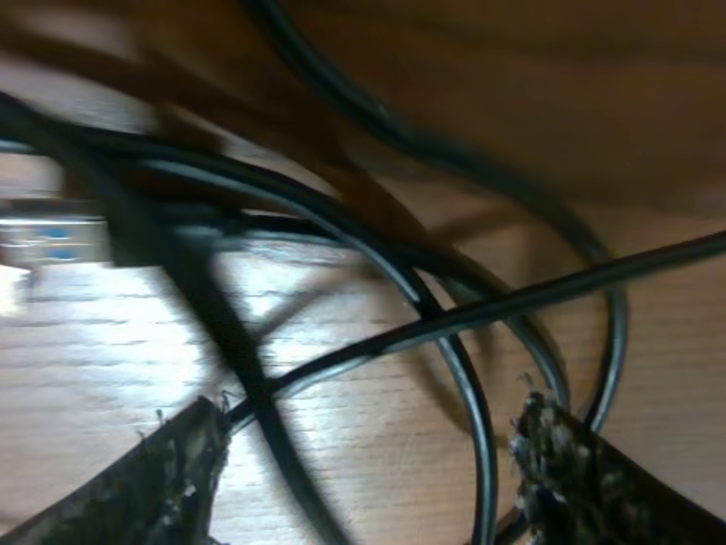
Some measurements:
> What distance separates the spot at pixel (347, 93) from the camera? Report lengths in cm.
8.1 cm.
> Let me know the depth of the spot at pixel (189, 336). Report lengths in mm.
102 mm.
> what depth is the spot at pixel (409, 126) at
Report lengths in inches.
3.4 in.
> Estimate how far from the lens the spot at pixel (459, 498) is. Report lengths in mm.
147 mm.
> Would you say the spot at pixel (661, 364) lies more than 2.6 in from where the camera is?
Yep.
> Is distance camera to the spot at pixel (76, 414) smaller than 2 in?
Nope.
